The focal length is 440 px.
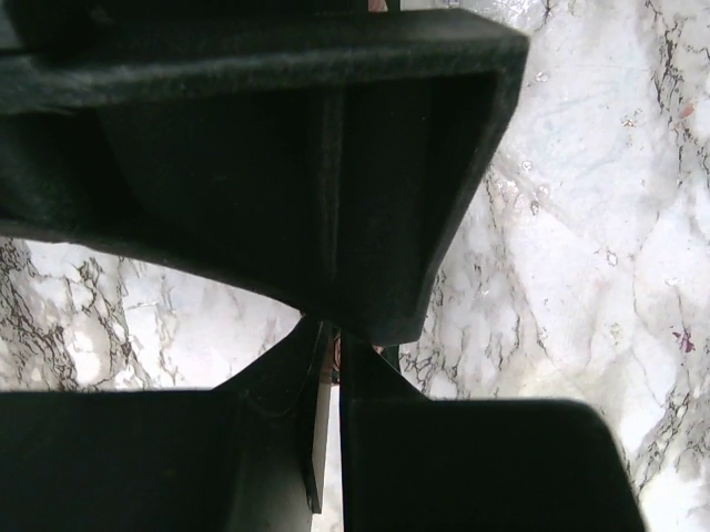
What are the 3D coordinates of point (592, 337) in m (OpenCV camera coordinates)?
(0.112, 0.032, 0.205)

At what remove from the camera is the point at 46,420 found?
0.127 feet

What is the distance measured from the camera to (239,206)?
0.07 metres

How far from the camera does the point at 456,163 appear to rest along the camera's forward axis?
0.221 feet

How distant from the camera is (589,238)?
190 mm

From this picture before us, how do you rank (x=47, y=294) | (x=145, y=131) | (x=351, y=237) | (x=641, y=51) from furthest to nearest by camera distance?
(x=47, y=294) → (x=641, y=51) → (x=351, y=237) → (x=145, y=131)

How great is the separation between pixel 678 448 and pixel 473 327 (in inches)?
5.20

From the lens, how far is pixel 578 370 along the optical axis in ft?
0.69

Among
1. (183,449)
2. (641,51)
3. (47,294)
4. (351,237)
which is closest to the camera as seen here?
(183,449)

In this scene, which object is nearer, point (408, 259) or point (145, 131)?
point (145, 131)

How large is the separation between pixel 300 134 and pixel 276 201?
0.01m

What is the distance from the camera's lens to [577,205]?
7.32 inches

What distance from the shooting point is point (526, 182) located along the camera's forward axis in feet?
0.60

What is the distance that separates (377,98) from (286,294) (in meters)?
0.04

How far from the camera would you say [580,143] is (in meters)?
0.18

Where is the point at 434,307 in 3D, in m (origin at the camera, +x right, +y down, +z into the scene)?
(0.036, 0.017, 0.203)

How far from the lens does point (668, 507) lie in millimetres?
237

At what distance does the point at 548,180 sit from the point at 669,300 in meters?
0.08

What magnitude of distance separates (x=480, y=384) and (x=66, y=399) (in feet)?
0.66

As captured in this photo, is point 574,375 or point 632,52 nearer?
point 632,52

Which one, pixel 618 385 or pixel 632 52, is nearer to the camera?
pixel 632 52

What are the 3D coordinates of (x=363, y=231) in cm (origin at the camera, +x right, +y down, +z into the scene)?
(0.1, -0.8, 8.3)

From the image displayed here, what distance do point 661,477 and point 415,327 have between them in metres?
0.22
